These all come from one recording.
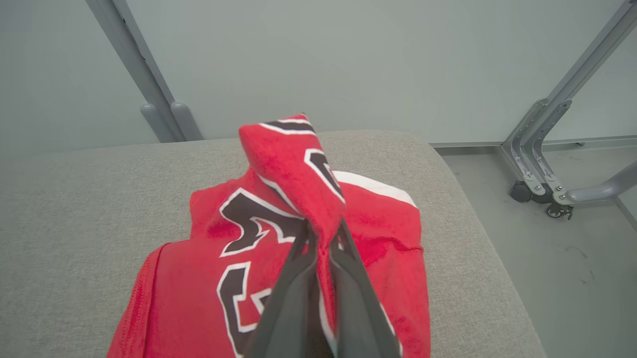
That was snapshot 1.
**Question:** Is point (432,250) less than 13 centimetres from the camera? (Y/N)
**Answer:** N

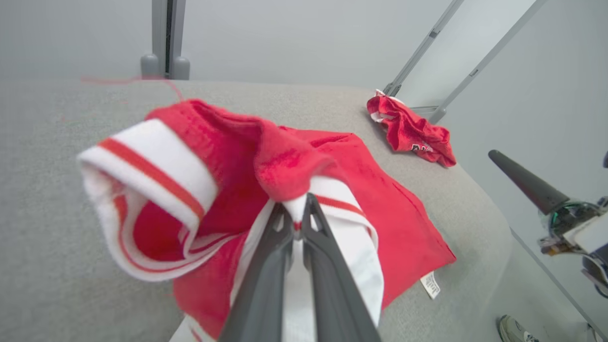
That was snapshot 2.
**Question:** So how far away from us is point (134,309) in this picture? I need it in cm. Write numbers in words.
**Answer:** fifteen centimetres

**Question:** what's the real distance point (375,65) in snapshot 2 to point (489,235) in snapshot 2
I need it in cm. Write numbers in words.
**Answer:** eighty-five centimetres

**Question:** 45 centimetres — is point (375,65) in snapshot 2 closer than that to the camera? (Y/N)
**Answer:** N

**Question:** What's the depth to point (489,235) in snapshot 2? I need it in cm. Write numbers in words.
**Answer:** forty-one centimetres

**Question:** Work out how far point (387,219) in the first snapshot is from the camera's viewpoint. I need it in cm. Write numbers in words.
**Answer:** twenty-three centimetres

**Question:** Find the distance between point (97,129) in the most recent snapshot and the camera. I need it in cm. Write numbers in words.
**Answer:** twenty-four centimetres

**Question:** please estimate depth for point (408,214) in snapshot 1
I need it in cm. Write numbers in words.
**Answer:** twenty-four centimetres

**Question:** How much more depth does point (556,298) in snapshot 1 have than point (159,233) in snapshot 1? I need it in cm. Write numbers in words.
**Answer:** thirty-three centimetres

